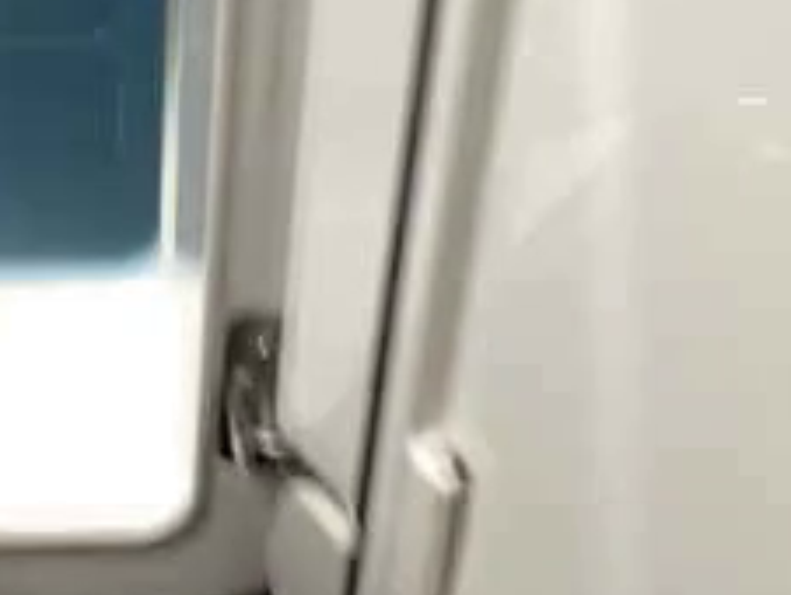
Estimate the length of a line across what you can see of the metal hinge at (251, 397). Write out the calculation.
Actual size ≈ 2.8 cm
Edge pixels: (238, 318), (265, 473)
Size in pixels = √((265 - 238)² + (473 - 318)²) = 157 px
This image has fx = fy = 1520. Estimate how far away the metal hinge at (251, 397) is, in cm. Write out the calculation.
Depth = focal length · actual size / size in pixels = 1520 · 2.8 / 157 = 27.1 cm
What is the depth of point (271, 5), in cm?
24.3
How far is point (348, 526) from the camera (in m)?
0.254
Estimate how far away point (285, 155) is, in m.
0.254
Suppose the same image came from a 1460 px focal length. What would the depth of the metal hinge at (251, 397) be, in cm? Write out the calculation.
Depth = focal length · actual size / size in pixels = 1460 · 2.8 / 157 = 26.0 cm
